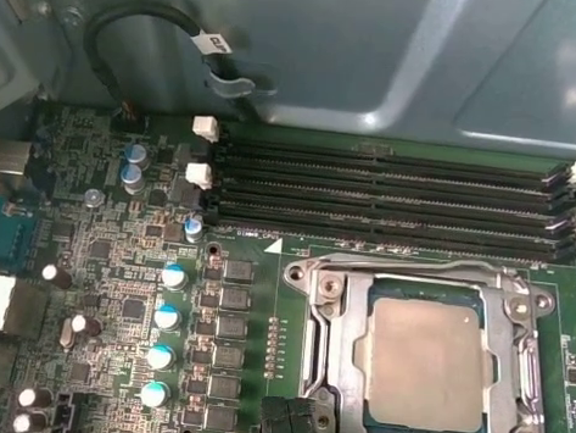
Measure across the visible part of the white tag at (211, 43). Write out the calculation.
Real size ~ 1.1 cm
Edge pixels: (194, 43), (227, 43)
Apparent size = 227 - 194 = 33 px
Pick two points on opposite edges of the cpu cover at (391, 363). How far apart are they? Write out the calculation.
Real size ~ 8.3 cm
Edge pixels: (303, 358), (540, 373)
Apparent size = sqrt((540 - 303)**2 + (373 - 358)**2) = 237 px
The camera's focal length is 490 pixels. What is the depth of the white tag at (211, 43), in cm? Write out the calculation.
Depth = focal length * real size / apparent size = 490 * 1.1 / 33 = 16.3 cm
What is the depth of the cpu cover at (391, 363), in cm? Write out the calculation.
Depth = focal length * real size / apparent size = 490 * 8.3 / 237 = 17.2 cm
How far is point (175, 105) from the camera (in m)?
0.20
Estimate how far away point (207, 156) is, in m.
0.18
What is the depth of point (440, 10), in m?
0.14
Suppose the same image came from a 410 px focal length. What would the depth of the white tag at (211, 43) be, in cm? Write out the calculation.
Depth = focal length * real size / apparent size = 410 * 1.1 / 33 = 13.7 cm
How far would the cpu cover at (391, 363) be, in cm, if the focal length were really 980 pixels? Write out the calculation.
Depth = focal length * real size / apparent size = 980 * 8.3 / 237 = 34.3 cm
